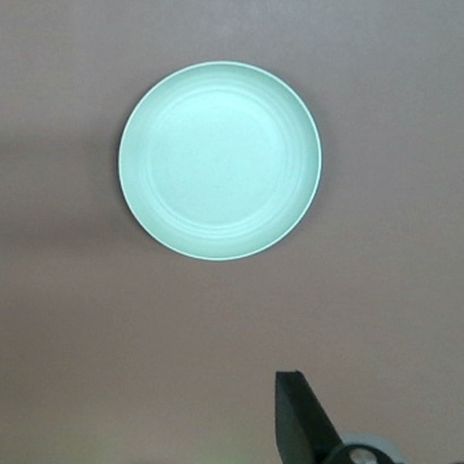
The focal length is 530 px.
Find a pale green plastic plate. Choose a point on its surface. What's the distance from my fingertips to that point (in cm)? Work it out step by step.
Where the fingertips would meet: pixel (119, 382), depth ≈ 16.4 cm
Pale green plastic plate: pixel (220, 162), depth ≈ 60.2 cm
Forward = object depth − fingertip depth = 60.2 − 16.4 = 43.8 cm
Right of the fingertips ≈ 8.5 cm
Down from the fingertips ≈ -8.9 cm
Distance = √(forward² + right² + down²) = √(43.8² + 8.5² + (-8.9)²) = 45.5 cm
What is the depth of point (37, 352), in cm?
67.8
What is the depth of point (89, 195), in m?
0.63
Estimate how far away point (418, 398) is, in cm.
66.5
